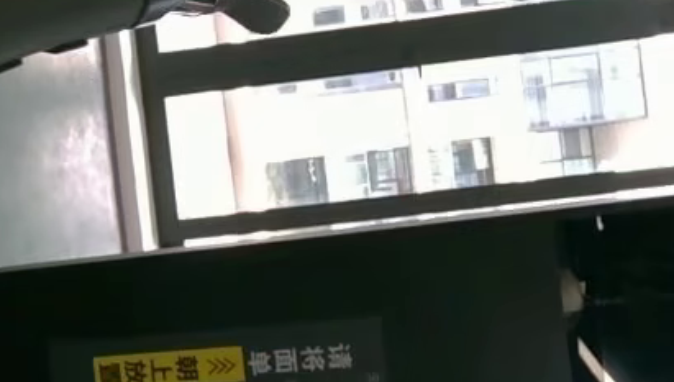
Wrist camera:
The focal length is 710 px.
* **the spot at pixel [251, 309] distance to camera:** 417 mm
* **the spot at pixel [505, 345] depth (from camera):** 396 mm
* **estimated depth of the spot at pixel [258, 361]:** 417 mm
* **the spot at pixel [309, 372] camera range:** 413 mm
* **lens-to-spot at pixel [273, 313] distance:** 415 mm
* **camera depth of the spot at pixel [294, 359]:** 414 mm
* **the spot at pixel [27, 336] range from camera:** 438 mm
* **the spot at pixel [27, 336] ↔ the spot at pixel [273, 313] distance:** 154 mm
